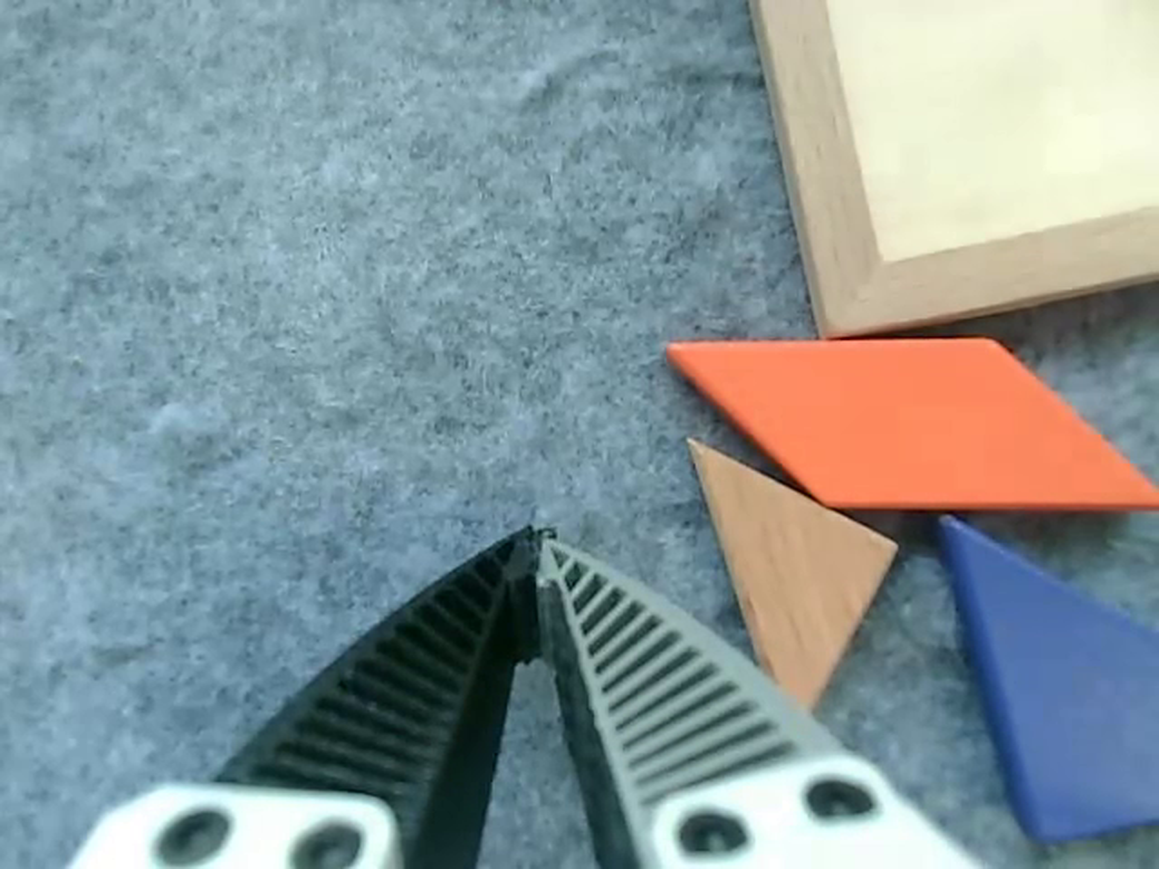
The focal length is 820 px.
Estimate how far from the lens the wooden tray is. It's about 126 mm away.
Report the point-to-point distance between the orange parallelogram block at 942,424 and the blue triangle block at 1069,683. Estimated: 40 mm.
